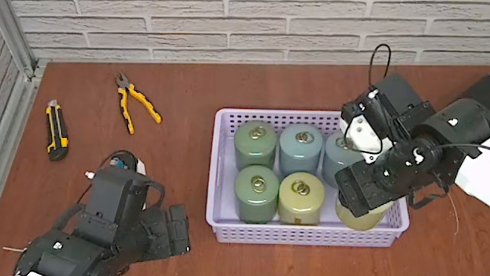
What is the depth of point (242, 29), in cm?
119.5
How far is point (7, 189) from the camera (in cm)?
102.3
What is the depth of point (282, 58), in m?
1.259
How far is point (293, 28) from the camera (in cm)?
119.4
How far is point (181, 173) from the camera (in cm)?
104.7
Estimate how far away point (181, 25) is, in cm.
118.4
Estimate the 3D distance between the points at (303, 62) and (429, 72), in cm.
28.9
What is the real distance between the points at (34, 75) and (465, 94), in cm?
95.9
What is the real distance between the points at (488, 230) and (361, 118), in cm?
48.7
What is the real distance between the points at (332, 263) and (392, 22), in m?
0.552
